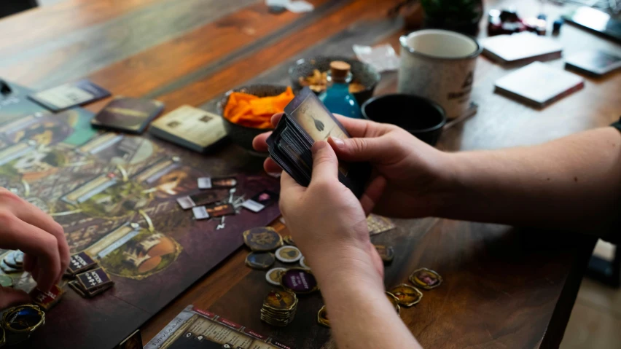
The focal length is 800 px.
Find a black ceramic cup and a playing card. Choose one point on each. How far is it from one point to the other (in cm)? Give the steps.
Black ceramic cup: pixel (408, 114), depth ≈ 86.4 cm
Playing card: pixel (302, 138), depth ≈ 68.6 cm
Offset in the image plane ≈ 11.7 cm
Depth offset = 86.4 - 68.6 = 17.8 cm
Distance = √(offset in the image plane² + depth offset²) = √(11.7² + 17.8²) = 21.3 cm
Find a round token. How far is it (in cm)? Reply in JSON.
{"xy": [262, 239], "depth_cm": 74.1}
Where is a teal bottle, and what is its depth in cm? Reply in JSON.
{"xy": [340, 92], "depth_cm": 83.9}
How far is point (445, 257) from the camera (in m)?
0.738
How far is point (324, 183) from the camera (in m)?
0.658
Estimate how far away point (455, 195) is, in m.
0.766
